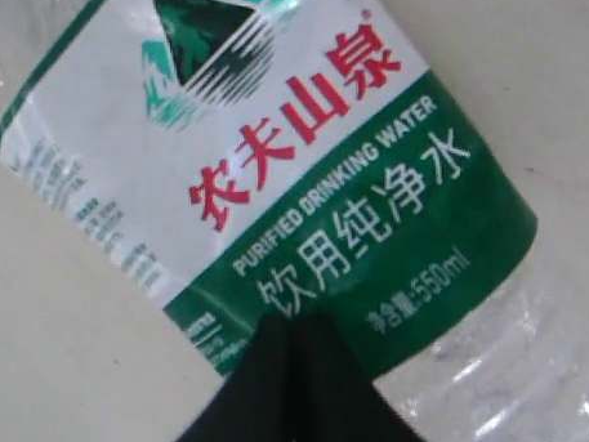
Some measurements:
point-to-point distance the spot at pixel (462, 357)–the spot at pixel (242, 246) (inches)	3.0
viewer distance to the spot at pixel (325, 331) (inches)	4.2
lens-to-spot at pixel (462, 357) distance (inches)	6.4
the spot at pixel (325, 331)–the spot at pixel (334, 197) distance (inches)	0.9
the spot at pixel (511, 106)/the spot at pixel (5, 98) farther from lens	spot at pixel (5, 98)
